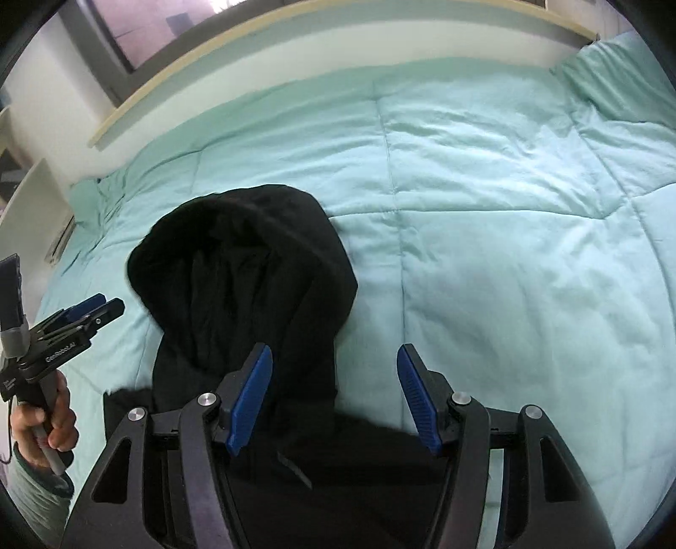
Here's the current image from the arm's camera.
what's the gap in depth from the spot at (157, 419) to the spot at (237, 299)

Approx. 198 millimetres

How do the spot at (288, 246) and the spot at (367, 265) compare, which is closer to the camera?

The spot at (288, 246)

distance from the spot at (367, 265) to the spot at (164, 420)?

Approx. 227 millimetres

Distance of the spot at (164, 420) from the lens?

Approx. 66 millimetres

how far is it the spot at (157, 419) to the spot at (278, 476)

Approx. 174 millimetres

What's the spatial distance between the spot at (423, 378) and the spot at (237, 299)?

Approx. 223 millimetres

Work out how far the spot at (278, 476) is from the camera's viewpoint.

Approx. 182 millimetres

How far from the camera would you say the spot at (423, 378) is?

Approx. 87 millimetres

